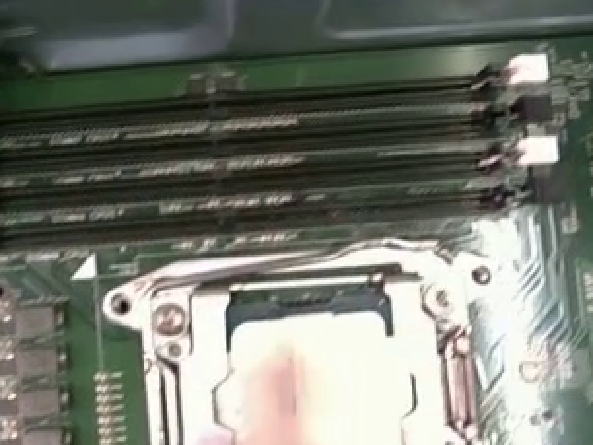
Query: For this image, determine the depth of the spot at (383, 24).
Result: 0.202 meters.
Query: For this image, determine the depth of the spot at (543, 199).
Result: 0.195 meters.
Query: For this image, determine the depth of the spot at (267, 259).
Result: 0.202 meters.
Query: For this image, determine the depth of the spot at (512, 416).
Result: 0.206 meters.
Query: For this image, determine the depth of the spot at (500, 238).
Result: 0.211 meters.
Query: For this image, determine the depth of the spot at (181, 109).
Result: 0.204 meters.
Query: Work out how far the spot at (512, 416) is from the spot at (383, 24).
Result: 0.107 meters.
